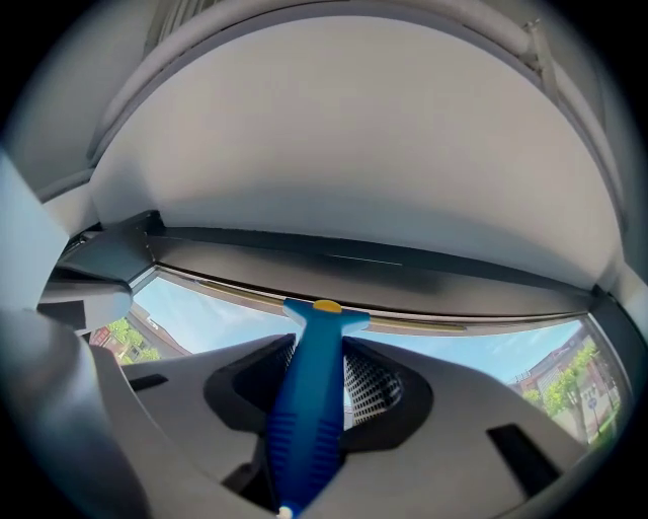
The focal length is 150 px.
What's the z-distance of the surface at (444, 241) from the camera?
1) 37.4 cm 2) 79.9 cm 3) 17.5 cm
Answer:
3) 17.5 cm
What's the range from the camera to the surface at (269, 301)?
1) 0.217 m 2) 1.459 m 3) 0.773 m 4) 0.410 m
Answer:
1) 0.217 m
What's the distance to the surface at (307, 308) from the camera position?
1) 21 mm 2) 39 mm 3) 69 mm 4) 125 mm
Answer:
4) 125 mm
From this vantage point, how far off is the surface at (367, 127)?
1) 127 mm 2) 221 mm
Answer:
1) 127 mm
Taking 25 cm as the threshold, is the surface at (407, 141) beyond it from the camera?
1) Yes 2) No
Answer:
2) No
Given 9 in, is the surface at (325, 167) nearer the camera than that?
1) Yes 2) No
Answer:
1) Yes
